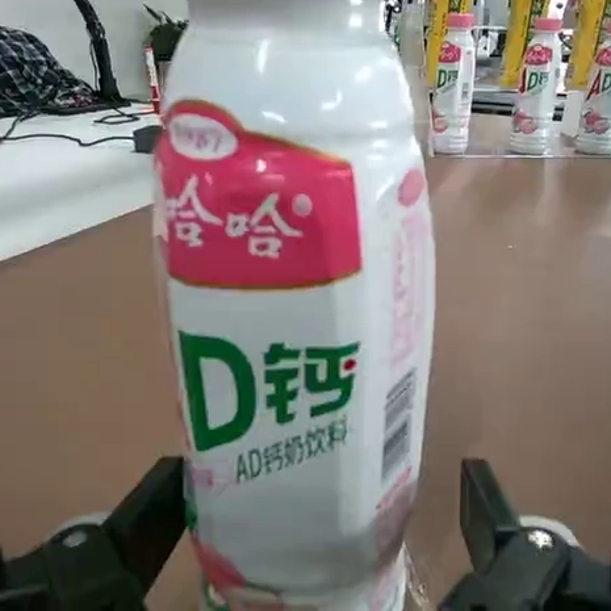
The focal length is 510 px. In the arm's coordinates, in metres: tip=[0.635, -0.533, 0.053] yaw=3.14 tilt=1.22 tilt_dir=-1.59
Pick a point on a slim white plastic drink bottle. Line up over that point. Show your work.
Slim white plastic drink bottle: pixel (292, 226)
Going straight down, the gripper lands at: (328, 580)
Error right in the image ≈ -0.003 m
Error up in the image ≈ -0.040 m (measured parallel to the ground, though from here the point appears above the landing spot)
Image right, in the arm's axes = (cos(yaw), sin(yaw)) = (cos(3.14), sin(3.14)) = (-1.000, 0.002)
Image up, in the arm's axes = (-sin(yaw), cos(yaw)) = (-0.002, -1.000)
Move = error right * image right + error up * image up = -0.003 * (-1.000, 0.002) + (-0.040) * (-0.002, -1.000) = (0.003, 0.040) m
Goal = tip + move = (0.635, -0.533) + (0.003, 0.040) = (0.638, -0.493) m
Distance to move = sqrt(0.003^2 + 0.040^2) = 0.040 m
Lined up before the move (within 0.02 m)? 0.040 >= 0.02, so no
